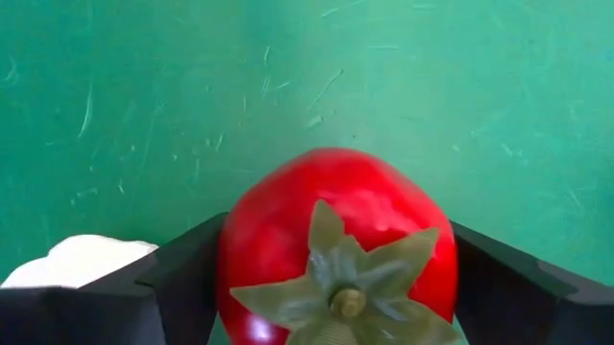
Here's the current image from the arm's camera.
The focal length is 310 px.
1. How far would the fingers have to move in a straight line to touch the tomato?
3.5 cm
